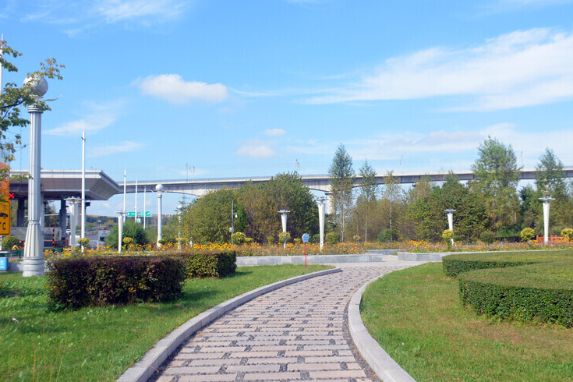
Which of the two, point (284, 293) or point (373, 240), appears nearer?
point (284, 293)

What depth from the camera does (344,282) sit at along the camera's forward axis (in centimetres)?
1579

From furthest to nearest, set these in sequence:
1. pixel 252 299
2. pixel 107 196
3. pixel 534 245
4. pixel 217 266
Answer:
pixel 107 196
pixel 534 245
pixel 217 266
pixel 252 299

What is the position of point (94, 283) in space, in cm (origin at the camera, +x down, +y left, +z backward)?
(172, 355, -962)

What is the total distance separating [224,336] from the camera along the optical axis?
7.84m

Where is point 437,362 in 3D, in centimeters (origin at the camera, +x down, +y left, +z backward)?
(196, -172, -557)

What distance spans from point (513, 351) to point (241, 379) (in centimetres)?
330

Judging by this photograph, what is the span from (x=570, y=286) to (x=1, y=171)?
9.68m

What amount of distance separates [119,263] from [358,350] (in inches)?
204

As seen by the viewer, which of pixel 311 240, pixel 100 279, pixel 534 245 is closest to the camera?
pixel 100 279

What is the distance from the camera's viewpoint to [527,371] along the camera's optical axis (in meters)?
5.08

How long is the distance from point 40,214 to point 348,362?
14426mm

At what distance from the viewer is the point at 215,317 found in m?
9.37

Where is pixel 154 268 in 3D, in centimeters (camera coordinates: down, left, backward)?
(151, 254, -996)

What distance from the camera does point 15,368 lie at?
5.56 metres

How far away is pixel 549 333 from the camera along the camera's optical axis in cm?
672

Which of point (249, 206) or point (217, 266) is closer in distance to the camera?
point (217, 266)

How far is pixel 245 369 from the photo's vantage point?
5.96 meters

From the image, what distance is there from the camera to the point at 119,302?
32.3 ft

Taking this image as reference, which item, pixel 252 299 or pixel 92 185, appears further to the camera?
pixel 92 185

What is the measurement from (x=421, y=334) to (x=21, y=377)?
496 centimetres

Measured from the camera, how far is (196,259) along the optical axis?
15640mm

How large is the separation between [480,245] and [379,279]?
1713cm
